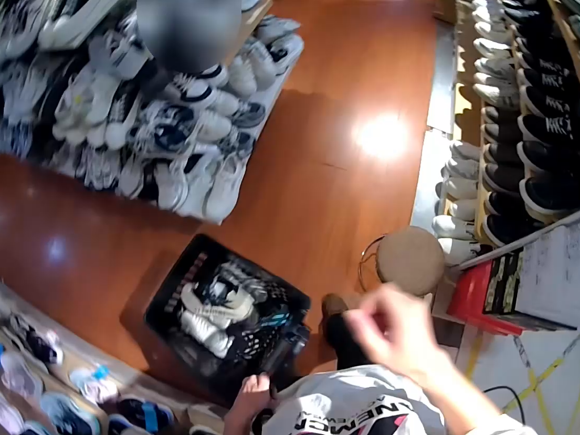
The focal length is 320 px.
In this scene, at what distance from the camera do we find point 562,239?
59.5 centimetres

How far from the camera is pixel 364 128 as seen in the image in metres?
1.528

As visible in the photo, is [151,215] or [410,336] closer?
[410,336]

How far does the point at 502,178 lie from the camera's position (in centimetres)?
93.1

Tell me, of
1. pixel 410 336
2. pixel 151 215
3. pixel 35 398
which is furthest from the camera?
pixel 151 215

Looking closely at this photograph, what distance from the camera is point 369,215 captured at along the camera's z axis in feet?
4.601

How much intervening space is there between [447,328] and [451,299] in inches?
6.16

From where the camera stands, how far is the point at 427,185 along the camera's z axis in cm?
141.7

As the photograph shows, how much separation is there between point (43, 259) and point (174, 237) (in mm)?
1157

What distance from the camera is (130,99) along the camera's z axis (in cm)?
82.0

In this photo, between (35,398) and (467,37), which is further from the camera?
(467,37)

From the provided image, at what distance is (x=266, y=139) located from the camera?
1533 mm

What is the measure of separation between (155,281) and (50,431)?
0.803 meters

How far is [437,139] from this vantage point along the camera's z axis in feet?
4.875

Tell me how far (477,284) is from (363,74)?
4.047 ft

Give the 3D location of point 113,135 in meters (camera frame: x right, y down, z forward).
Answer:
(-0.527, -0.251, 0.837)

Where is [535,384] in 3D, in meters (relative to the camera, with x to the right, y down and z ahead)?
(1.189, 0.795, 1.064)

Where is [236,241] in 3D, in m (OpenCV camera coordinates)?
(-0.231, 0.101, 1.387)

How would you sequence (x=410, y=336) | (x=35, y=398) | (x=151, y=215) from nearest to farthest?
(x=410, y=336) → (x=35, y=398) → (x=151, y=215)

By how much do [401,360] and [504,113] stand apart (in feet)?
3.769

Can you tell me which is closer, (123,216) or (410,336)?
(410,336)

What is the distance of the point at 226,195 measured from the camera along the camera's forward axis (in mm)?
1067

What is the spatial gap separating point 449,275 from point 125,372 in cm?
140.6
